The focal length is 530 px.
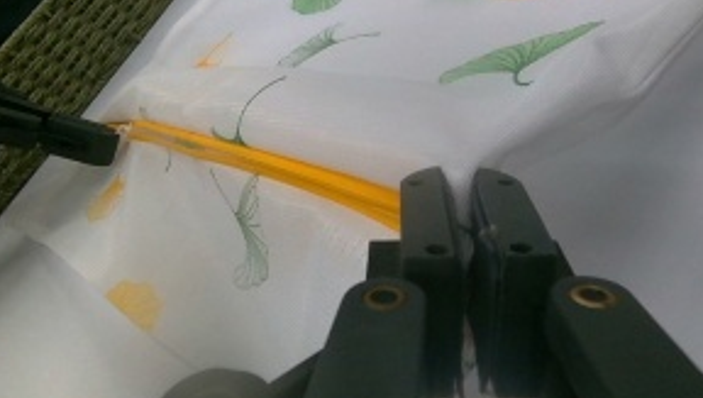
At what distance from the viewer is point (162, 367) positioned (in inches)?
9.99

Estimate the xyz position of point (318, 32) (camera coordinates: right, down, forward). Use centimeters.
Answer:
(-2.0, -10.3, 32.8)

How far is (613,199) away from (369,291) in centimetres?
13.1

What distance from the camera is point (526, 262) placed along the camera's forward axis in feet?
0.245

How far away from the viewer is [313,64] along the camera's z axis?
0.313m

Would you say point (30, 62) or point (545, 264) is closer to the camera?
point (545, 264)

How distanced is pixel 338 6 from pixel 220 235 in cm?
16.4

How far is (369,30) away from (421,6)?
0.107ft

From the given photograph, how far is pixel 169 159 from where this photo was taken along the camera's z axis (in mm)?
326

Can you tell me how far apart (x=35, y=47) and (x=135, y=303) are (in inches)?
10.70

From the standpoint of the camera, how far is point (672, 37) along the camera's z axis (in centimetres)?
16.9

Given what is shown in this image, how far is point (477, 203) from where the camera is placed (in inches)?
3.77

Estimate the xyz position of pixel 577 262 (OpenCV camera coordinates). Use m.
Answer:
(0.074, 0.021, 0.169)

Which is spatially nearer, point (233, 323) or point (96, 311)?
point (233, 323)

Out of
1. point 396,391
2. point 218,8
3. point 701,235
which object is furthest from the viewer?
point 218,8

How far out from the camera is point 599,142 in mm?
185

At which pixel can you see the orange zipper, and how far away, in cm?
[272,172], 22.7 cm

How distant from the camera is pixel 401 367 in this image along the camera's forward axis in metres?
0.059
